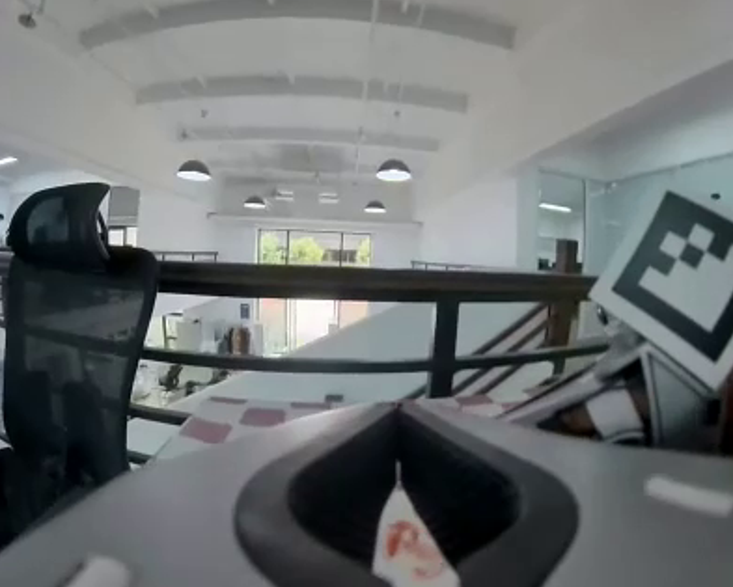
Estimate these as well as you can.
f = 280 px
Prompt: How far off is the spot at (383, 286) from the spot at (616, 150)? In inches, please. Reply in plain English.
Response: The 3D distance between the spot at (616, 150) and the spot at (383, 286) comes to 144.1 inches.

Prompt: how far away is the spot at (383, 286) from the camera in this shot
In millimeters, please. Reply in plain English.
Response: From the lens, the spot at (383, 286) is about 625 millimeters away.

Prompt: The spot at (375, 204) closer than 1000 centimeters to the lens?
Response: Yes.

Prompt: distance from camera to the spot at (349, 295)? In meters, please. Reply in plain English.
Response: The z-distance from the camera to the spot at (349, 295) is 0.632 meters.

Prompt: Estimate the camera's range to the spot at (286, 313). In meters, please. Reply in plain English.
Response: The camera sees the spot at (286, 313) at a depth of 6.852 meters.

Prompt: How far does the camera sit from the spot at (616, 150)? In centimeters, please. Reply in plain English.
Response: The spot at (616, 150) appears at a camera distance of 229.0 centimeters.

